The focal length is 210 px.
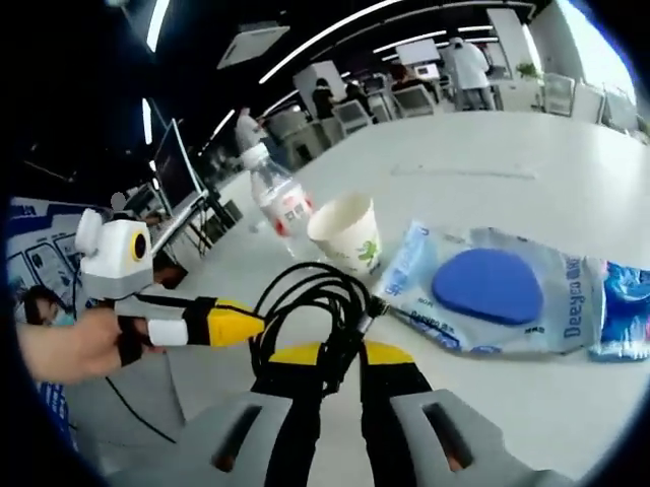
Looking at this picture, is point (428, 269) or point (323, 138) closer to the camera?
point (428, 269)

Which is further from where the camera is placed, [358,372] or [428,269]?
[428,269]

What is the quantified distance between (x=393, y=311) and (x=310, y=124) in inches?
177.24

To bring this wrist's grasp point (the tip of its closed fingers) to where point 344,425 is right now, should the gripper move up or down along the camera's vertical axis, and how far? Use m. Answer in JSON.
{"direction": "down", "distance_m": 0.088}

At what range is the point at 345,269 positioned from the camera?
0.220 m

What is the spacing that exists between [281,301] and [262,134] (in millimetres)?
3075

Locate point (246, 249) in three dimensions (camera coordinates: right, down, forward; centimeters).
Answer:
(-20.3, 0.3, 45.2)

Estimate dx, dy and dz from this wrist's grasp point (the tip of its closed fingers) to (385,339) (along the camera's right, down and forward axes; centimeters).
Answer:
(3.2, 2.7, 4.9)

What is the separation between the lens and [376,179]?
0.433 metres

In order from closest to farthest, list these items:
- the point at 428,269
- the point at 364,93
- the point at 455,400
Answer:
the point at 455,400, the point at 428,269, the point at 364,93

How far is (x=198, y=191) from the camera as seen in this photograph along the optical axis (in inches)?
18.72

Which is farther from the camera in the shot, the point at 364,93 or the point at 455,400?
the point at 364,93

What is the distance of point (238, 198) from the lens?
71.51 inches

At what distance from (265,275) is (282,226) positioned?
12.6 centimetres

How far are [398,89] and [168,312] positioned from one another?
269.2 cm

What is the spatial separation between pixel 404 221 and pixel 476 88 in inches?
105.25

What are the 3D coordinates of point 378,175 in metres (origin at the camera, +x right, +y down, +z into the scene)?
(0.091, -0.161, 0.450)

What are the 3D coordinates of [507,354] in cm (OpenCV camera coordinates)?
(13.3, 8.4, 11.2)

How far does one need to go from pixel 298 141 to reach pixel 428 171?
14.938 feet

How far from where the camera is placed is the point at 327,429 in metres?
0.129

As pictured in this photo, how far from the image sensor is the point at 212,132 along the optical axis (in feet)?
12.324

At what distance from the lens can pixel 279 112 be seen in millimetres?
4108

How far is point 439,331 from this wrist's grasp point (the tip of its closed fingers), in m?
0.078

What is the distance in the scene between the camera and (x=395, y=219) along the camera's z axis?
0.988 feet

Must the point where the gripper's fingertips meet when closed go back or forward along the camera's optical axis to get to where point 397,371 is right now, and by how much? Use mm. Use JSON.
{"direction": "back", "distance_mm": 56}

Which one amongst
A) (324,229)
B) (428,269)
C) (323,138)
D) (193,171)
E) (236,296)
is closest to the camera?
(428,269)

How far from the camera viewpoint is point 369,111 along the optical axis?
8.619 feet
